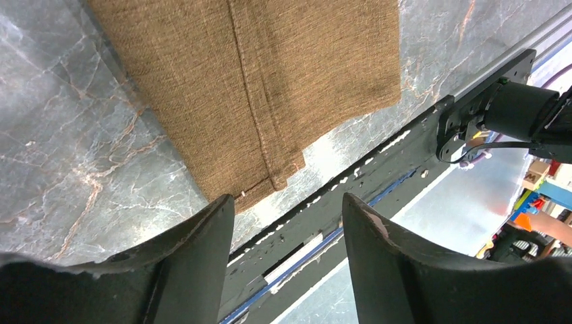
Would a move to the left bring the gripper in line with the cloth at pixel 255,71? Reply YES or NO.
YES.
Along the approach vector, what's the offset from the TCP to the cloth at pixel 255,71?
6.1 centimeters.
